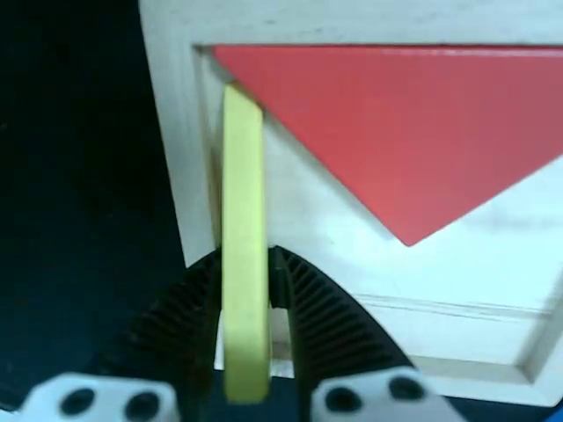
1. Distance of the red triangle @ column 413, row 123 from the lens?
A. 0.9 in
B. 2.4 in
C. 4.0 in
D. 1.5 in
C.
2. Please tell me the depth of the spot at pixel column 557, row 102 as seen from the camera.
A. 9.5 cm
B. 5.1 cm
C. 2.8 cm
A.
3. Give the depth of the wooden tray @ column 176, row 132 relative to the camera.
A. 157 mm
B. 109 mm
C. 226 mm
B.
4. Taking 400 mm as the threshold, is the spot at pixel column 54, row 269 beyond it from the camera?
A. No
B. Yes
A.
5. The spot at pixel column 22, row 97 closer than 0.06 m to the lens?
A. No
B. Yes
A.
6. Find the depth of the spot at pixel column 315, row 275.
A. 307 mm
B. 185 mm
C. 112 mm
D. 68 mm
C.
